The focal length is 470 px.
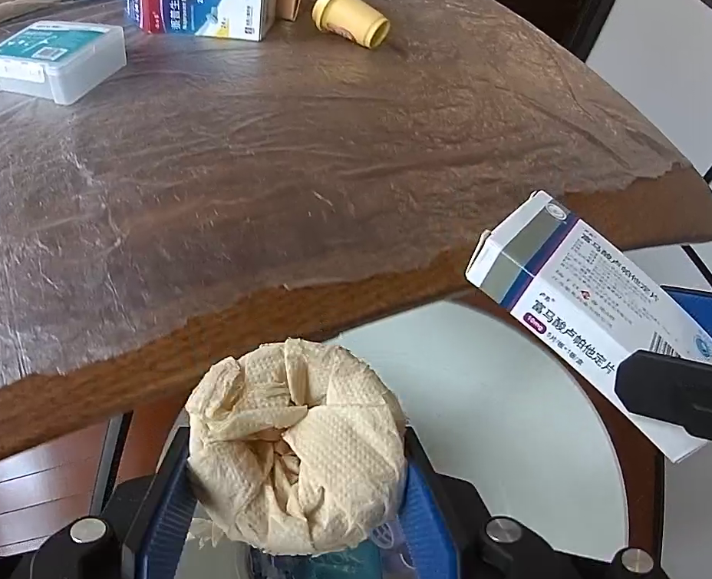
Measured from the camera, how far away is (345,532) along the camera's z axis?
0.089 meters

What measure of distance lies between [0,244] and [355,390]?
0.144 metres

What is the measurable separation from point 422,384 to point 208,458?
253 mm

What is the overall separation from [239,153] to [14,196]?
9.9 centimetres

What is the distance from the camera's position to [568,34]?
174.4cm

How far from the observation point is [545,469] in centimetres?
29.5

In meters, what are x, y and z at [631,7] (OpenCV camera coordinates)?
(0.690, -0.690, 0.849)

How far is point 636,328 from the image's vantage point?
4.91 inches

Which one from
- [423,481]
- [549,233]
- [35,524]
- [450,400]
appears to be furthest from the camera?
[35,524]

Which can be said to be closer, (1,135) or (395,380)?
(1,135)

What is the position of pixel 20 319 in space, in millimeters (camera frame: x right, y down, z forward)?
(-110, 8, 127)

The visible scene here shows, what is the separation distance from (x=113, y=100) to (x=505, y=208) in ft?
0.647

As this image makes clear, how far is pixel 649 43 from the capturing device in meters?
0.856

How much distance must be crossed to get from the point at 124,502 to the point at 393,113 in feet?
0.709

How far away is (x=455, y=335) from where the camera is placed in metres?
0.298

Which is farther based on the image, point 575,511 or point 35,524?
point 35,524

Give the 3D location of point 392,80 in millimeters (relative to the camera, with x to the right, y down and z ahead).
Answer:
(24, -122, 257)

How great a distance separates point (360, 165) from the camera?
0.202 m

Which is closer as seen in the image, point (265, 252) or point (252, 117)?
point (265, 252)

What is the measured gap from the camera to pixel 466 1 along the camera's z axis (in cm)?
40.9

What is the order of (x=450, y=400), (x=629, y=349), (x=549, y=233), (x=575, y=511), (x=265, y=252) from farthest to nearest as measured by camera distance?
1. (x=450, y=400)
2. (x=575, y=511)
3. (x=265, y=252)
4. (x=549, y=233)
5. (x=629, y=349)

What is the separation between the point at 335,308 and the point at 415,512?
8.0cm

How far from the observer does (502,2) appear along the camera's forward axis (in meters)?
1.535
